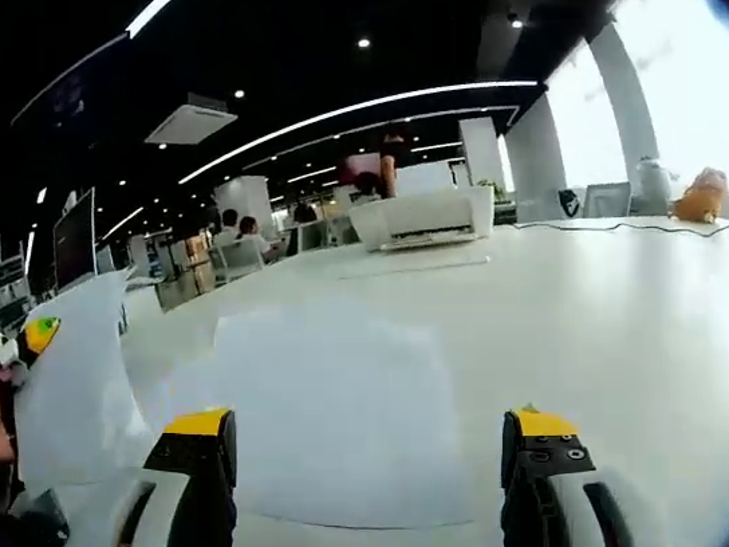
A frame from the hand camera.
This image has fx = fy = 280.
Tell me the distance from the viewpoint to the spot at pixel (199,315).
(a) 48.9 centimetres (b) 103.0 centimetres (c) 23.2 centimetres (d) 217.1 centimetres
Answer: (a) 48.9 centimetres
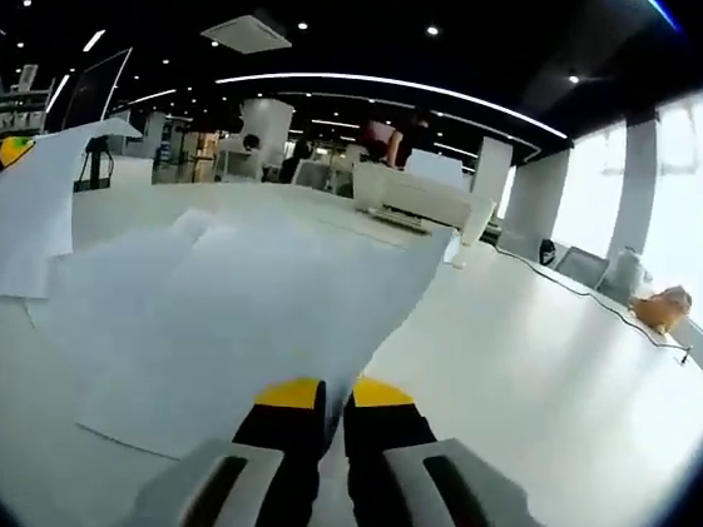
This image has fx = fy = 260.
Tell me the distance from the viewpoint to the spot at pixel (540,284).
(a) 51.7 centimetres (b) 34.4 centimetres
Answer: (a) 51.7 centimetres
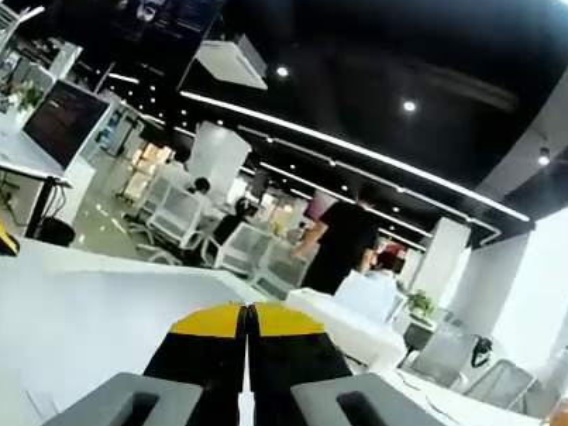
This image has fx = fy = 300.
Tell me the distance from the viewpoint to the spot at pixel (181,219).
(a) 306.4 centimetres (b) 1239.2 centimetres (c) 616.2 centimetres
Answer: (a) 306.4 centimetres
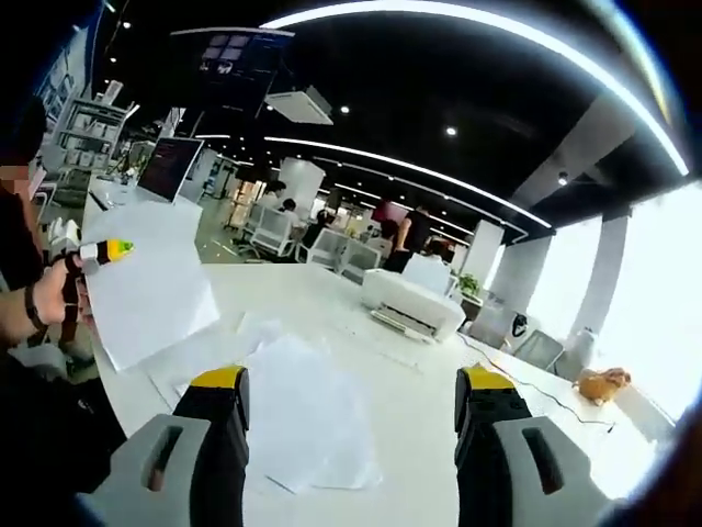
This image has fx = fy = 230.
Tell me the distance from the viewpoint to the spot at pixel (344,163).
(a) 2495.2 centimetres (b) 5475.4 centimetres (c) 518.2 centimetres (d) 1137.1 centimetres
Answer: (c) 518.2 centimetres
